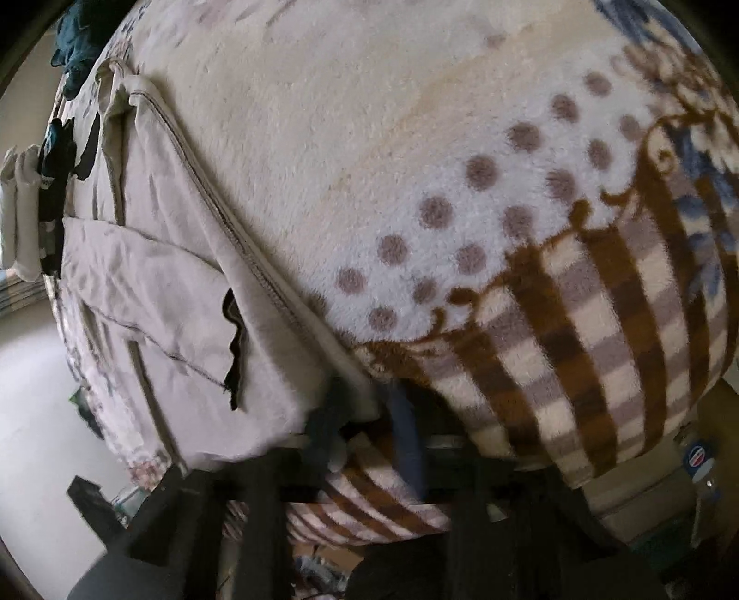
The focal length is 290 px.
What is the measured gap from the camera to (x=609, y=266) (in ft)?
0.240

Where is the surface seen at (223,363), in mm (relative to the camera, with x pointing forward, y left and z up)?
(142, 84, -29)

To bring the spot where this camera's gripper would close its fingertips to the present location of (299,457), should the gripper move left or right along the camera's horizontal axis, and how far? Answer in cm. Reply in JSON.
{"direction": "left", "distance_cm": 2.5}

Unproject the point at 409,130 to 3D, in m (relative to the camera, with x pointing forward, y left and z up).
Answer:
(0.085, -0.013, 0.064)

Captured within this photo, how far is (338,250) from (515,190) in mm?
69

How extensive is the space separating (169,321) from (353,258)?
0.137 m

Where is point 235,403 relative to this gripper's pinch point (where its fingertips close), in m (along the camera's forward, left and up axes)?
(0.020, 0.084, -0.018)

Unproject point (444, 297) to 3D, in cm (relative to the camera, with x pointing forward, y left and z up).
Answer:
(9.9, -2.5, 0.6)

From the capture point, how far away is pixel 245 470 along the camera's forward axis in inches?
2.69

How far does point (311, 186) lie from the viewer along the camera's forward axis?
0.103 meters

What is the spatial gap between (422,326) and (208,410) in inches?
6.38

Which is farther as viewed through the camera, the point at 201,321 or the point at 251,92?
the point at 201,321

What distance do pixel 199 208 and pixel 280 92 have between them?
7.0 cm

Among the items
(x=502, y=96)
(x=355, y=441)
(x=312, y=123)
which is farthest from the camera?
(x=355, y=441)

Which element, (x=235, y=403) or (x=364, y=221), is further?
(x=235, y=403)

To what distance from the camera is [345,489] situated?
149 mm

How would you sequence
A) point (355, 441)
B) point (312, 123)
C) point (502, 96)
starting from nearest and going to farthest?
point (502, 96) < point (312, 123) < point (355, 441)

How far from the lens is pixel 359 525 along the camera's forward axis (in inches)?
6.32

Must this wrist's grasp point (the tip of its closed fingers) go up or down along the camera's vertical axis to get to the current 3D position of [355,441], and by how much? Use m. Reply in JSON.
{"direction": "down", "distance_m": 0.029}

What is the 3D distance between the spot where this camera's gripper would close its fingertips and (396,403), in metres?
0.028

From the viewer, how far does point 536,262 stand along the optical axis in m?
0.084

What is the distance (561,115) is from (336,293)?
4.40 inches

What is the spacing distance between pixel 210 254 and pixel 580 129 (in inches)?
6.77

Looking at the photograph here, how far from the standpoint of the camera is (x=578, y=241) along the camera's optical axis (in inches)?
2.99

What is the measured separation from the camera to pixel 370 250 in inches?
4.07

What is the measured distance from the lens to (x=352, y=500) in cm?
15.2

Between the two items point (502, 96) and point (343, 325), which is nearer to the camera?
point (502, 96)
